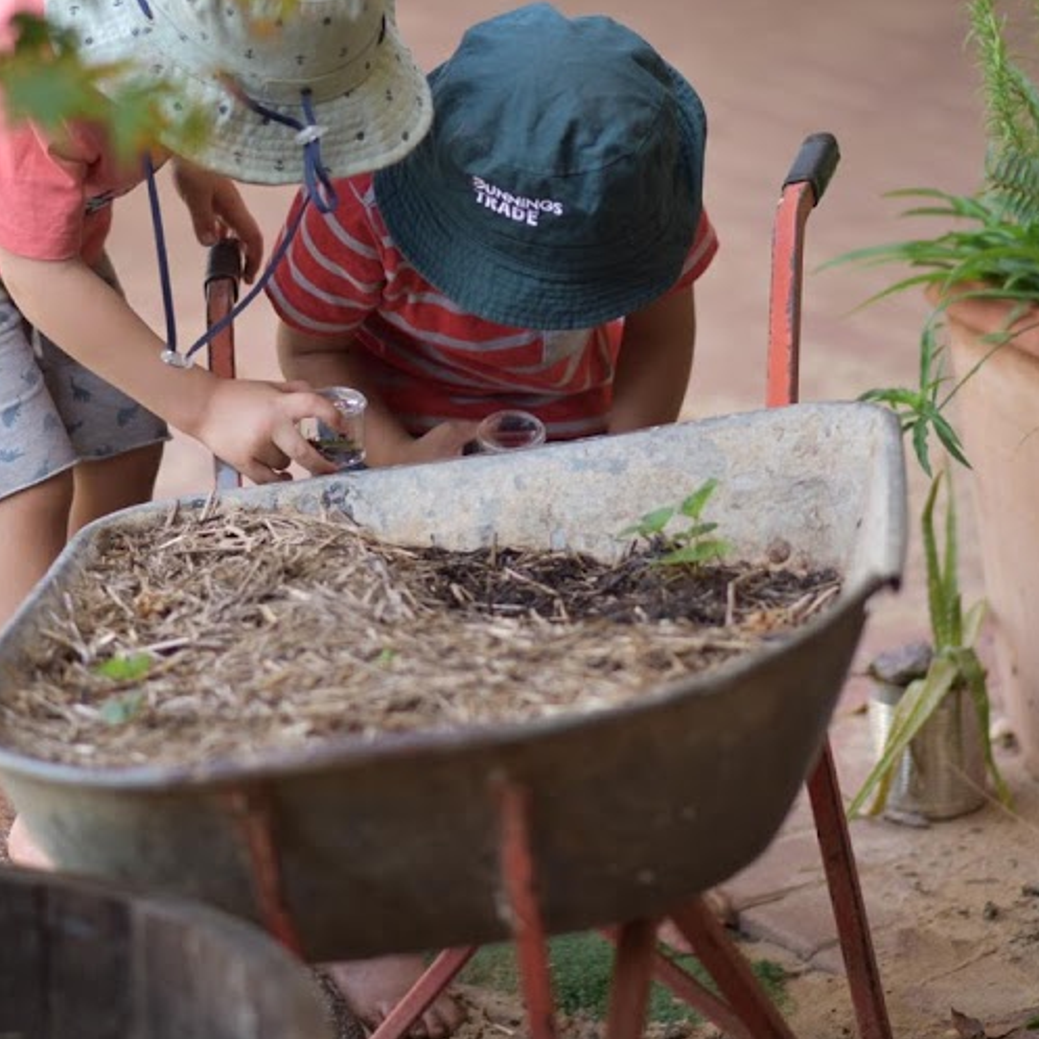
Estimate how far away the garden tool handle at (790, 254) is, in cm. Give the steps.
Endpoints: (817, 131), (769, 407)
Actual size ≈ 27.7 cm
Size in pixels = √((817 − 769)² + (407 − 131)²) = 280 px
Focal length ≈ 4900 px
Distance = focal length × actual size / size in pixels = 4900 × 27.7 / 280 = 484.8 cm
